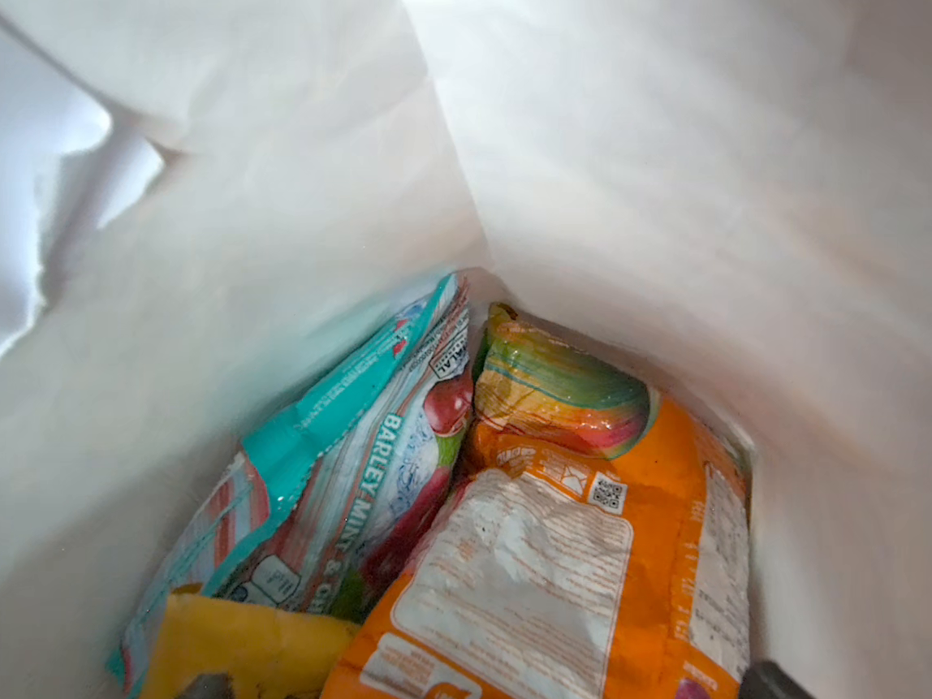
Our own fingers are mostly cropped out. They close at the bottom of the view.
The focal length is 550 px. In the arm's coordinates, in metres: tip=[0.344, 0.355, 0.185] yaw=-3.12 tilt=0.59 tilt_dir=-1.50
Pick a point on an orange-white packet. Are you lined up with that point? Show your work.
Orange-white packet: pixel (537, 675)
Where the gripper would land: (487, 610)
Gap right in the picture: about 0.014 m
Gap up in the picture: about -0.014 m
Picture right, in the arm's axes = (cos(yaw), sin(yaw)) = (cos(-3.12), sin(-3.12)) = (-1.000, -0.022)
Picture up, in the arm's axes = (-sin(yaw), cos(yaw)) = (0.022, -1.000)
Move = gap right * picture right + gap up * picture up = 0.014 * (-1.000, -0.022) + (-0.014) * (0.022, -1.000) = (-0.014, 0.014) m
New position = tip + move = (0.344, 0.355) + (-0.014, 0.014) = (0.330, 0.369) m
Distance to move = sqrt((-0.014)^2 + 0.014^2) = 0.01980 m
Lined up (within 0.02 m)? 0.01980 < 0.02, so yes
